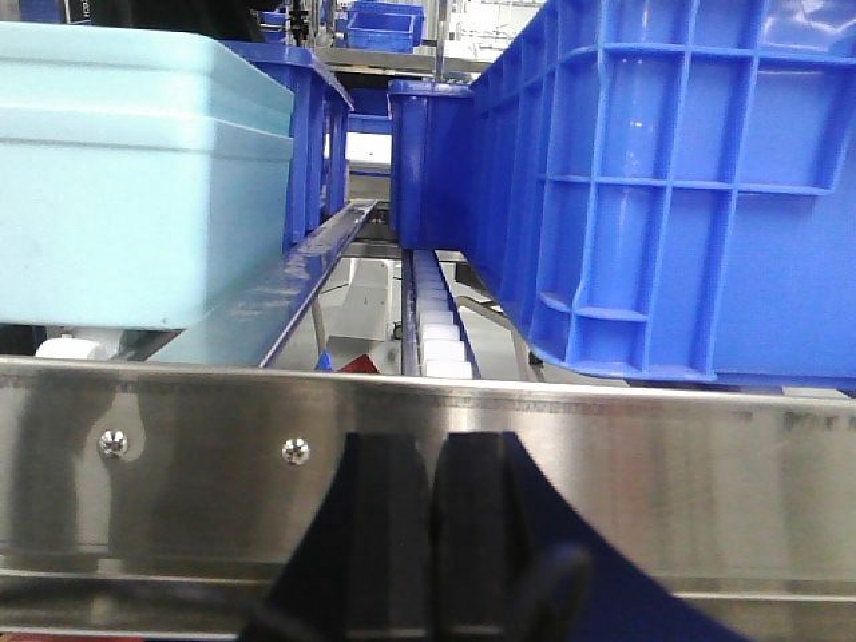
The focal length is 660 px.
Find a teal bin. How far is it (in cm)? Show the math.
Position in the image: (135, 173)
Endpoints: (146, 31), (146, 328)
Span in pixels = 328 - 31 = 297 px
Physical span: about 12.6 cm
Depth = focal length * physical span / span in pixels = 660 * 12.6 / 297 = 28.0 cm
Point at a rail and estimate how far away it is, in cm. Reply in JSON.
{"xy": [641, 468], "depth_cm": 22.8}
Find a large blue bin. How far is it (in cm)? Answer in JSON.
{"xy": [668, 201], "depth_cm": 25.6}
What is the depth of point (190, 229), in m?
0.299
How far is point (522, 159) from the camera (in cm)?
34.2
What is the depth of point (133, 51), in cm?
27.6
